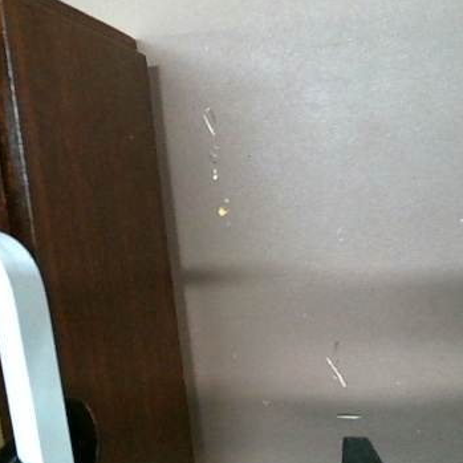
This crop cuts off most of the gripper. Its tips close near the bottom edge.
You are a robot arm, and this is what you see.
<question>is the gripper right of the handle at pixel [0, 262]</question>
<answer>yes</answer>
